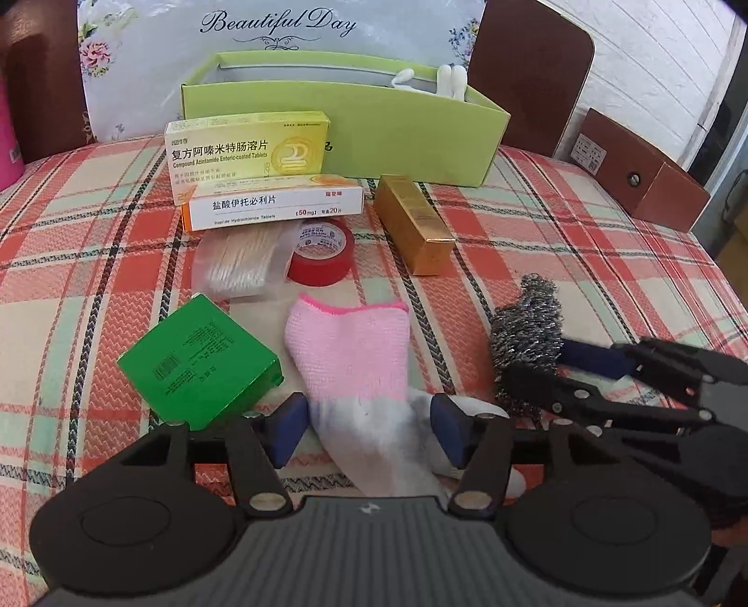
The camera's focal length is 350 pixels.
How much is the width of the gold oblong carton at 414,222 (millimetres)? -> 38mm
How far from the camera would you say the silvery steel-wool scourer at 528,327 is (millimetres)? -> 182mm
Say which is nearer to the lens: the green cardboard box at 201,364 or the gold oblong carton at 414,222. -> the green cardboard box
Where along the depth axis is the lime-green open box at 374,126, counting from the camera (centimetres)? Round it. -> 26cm
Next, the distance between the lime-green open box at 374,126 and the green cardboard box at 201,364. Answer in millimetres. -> 225mm
